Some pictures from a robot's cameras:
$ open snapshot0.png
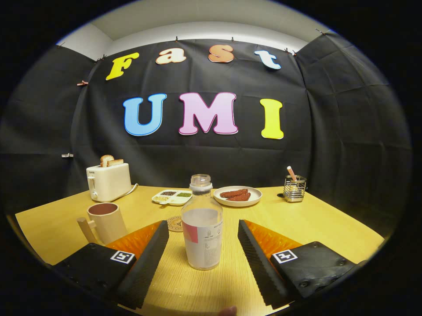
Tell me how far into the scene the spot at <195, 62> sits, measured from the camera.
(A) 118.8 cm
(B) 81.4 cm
B
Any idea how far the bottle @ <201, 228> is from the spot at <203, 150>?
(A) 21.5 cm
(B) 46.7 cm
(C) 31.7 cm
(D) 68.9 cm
D
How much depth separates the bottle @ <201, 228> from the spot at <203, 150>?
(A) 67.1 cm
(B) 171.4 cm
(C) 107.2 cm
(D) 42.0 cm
A
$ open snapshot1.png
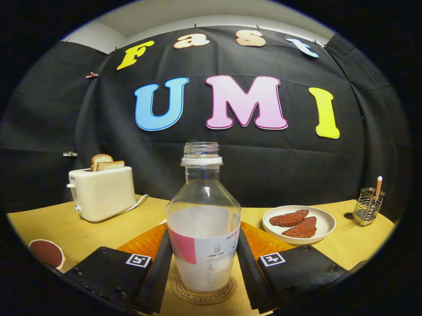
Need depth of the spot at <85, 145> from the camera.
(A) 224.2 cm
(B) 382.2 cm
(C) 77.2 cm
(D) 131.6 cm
C
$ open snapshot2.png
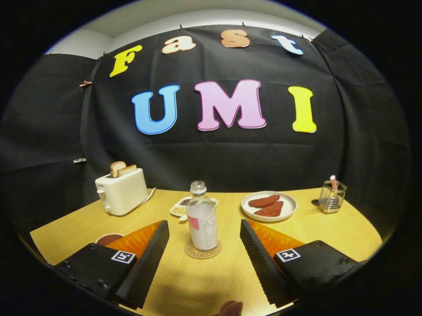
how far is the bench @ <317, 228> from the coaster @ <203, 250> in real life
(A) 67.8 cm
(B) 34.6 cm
B
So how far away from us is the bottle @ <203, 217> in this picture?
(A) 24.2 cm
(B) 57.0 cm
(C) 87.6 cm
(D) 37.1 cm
A
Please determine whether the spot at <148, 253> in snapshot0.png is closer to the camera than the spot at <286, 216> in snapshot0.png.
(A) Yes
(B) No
A
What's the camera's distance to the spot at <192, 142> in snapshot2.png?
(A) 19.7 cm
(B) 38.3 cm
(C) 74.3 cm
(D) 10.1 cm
C
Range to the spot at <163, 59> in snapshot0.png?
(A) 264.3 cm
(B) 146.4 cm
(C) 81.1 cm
C
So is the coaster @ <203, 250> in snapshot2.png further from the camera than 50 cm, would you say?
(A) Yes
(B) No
B
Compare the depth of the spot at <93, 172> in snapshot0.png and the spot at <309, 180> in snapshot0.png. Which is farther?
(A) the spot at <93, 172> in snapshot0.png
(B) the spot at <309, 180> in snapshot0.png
B
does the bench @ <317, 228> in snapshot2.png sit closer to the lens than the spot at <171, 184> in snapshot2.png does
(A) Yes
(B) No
A
